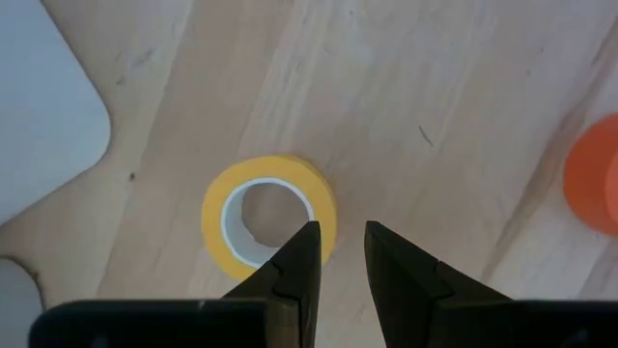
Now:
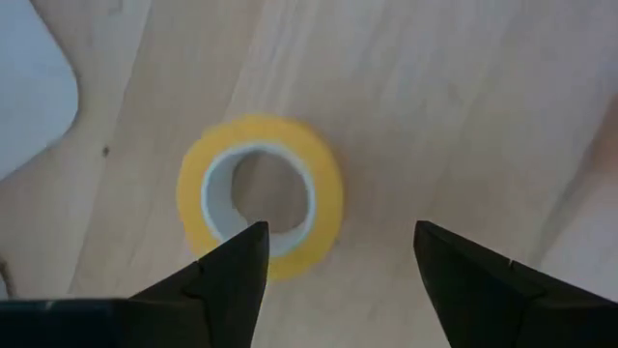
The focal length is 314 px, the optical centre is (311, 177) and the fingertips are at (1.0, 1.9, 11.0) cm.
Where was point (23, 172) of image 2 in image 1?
[57, 194]
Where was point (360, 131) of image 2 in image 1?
[351, 164]
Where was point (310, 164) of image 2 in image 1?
[311, 195]
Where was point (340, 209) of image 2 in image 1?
[335, 230]
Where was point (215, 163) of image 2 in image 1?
[234, 194]
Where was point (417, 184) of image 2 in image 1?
[396, 206]
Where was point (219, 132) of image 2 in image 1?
[237, 169]
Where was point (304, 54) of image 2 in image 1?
[306, 100]
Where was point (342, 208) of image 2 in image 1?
[337, 229]
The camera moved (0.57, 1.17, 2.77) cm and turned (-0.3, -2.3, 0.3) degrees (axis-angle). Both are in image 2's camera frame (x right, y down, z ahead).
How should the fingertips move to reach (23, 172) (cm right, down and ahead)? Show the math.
Same point in image 1: (57, 194)
Lens distortion: small
Without the rotation = (57, 194) rotated by (0.3, 2.3, -0.3) degrees = (77, 193)
Disparity in x = 77 - 23 = 54 px
Pixels from centre = 77 - 311 = -234 px
Depth = (focal length * move right - pixels from centre * move ahead) / disparity = (314 * 0.57 - (-234) * 2.77) / 54 = (178.98 - (-648.18)) / 54 = 827.16 / 54 = 15.3 cm
Right of the camera ~ -14.2 cm
Down from the camera ~ -0.2 cm
From the fingertips = (right, down, depth) - fingertips = (-14.2, -0.2, 15.3) - (1.0, 1.9, 11.0) = (-15.2, -2.1, 4.3) cm
Would closing now pinch that exact spot? no
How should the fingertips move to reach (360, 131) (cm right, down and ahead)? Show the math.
Same point in image 1: (351, 164)
Lens distortion: small
Without the rotation = (351, 164) rotated by (0.3, 2.3, -0.3) degrees = (364, 162)
Disparity in y = 162 - 131 = 31 px
Pixels from centre = 162 - 177 = -15 px
Depth = (focal length * move down - pixels from centre * move ahead) / disparity = (314 * 1.17 - (-15) * 2.77) / 31 = (367.38 - (-41.55)) / 31 = 408.93 / 31 = 13.2 cm
Right of the camera = (x - centre x) * depth / focal length = (360 - 311) * 13.2 / 314 = 2.1 cm
Down from the camera = (y - centre y) * depth / focal length = (131 - 177) * 13.2 / 314 = -1.9 cm
From the fingertips = (right, down, depth) - fingertips = (2.1, -1.9, 13.2) - (1.0, 1.9, 11.0) = (1.1, -3.8, 2.2) cm
Would closing now pinch that exact spot? no
